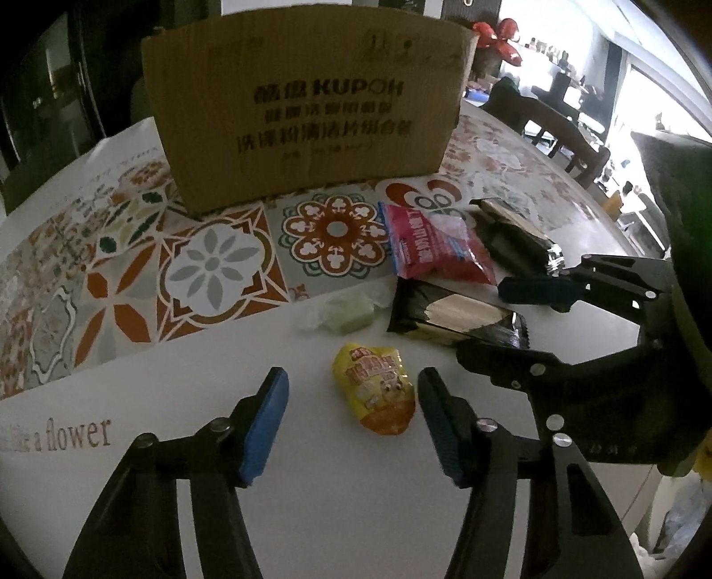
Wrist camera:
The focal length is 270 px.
The patterned mat located at (x=132, y=267) is farther from the camera than the yellow snack pouch located at (x=373, y=391) by 4.5 centimetres.
The distance between the lens and the surface at (x=317, y=249) is 17.6 centimetres.
The distance of the tabletop located at (x=310, y=512) from the patterned mat located at (x=132, y=267) is about 20.4 centimetres.
The surface at (x=548, y=140) lies at a distance from the yellow snack pouch located at (x=373, y=391) of about 72.7 centimetres.
The nearer to the camera, of the tabletop located at (x=310, y=512) and the surface at (x=420, y=261), is the tabletop located at (x=310, y=512).
Of the surface at (x=548, y=140) and the surface at (x=323, y=476), the one with the larger depth is the surface at (x=548, y=140).
The distance between the camera and the surface at (x=208, y=149) comes out to 14.3 centimetres.
Of the surface at (x=375, y=165) and the surface at (x=199, y=353), the camera is farther from the surface at (x=375, y=165).
